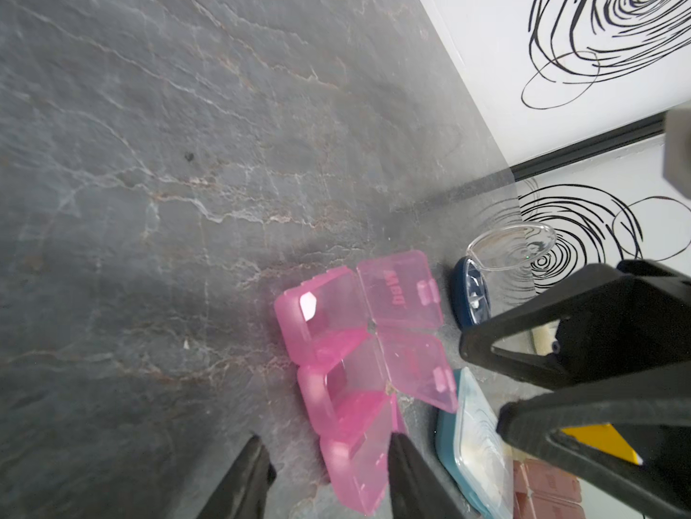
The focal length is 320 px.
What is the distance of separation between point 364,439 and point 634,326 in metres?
0.132

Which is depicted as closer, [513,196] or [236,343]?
[236,343]

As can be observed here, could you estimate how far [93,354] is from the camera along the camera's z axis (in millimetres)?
79

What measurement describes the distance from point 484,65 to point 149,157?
0.602 meters

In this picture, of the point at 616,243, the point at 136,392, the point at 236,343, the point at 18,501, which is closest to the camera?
the point at 18,501

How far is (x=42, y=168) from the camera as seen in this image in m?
0.078

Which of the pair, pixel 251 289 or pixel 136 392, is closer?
pixel 136 392

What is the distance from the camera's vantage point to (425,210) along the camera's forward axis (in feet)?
0.948

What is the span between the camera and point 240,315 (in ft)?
0.381

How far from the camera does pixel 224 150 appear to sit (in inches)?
4.92

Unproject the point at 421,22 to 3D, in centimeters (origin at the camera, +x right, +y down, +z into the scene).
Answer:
(9.2, -27.0, 39.8)

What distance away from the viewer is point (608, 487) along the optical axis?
0.392 feet

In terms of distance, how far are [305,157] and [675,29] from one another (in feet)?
2.265

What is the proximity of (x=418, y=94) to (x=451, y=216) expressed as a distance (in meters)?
0.124

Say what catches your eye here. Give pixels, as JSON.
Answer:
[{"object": "pink pillbox", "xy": [348, 369]}]

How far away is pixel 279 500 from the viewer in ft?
0.375

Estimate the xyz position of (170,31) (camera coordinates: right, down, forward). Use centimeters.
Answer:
(-6.6, -8.0, 11.6)

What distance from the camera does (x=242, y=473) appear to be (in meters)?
0.073
